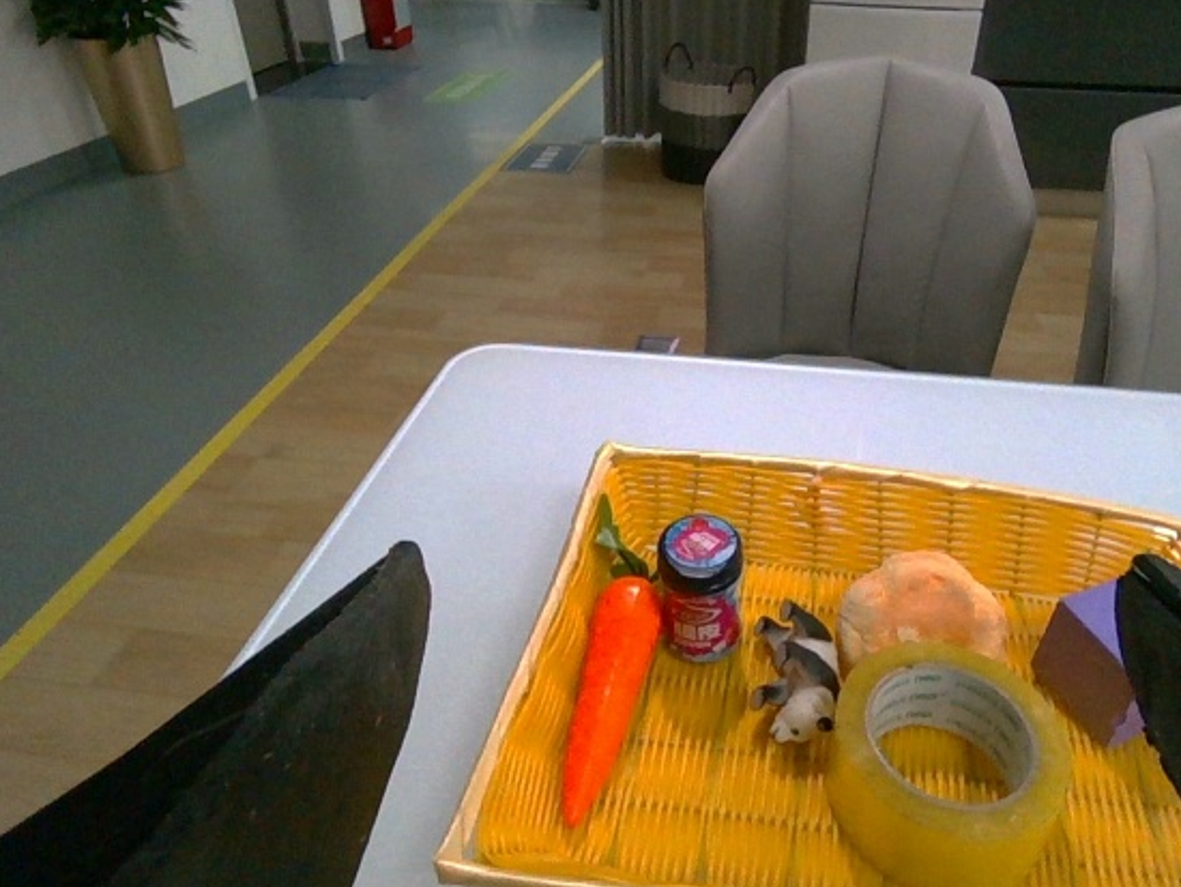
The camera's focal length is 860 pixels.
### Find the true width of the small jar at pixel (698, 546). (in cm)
3.9

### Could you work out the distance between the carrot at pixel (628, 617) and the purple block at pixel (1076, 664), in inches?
9.6

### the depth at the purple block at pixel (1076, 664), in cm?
45.8

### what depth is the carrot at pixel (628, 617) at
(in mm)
479

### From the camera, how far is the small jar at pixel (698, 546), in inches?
18.2

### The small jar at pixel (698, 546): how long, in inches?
3.4

